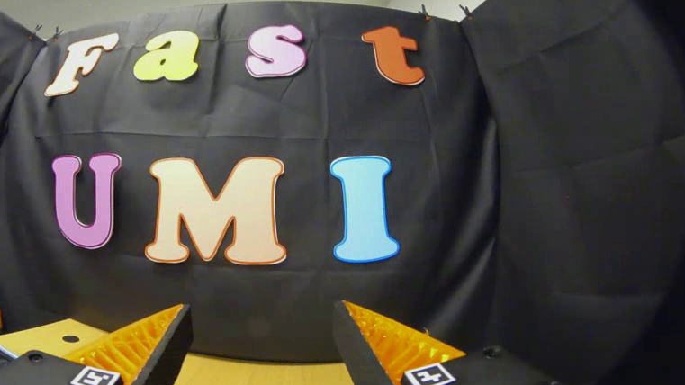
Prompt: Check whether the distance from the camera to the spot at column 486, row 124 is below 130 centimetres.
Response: Yep.

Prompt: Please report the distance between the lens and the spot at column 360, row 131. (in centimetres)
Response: Somewhere near 82.0 centimetres.

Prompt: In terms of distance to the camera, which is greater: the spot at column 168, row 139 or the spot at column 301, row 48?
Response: Looks like the spot at column 301, row 48.

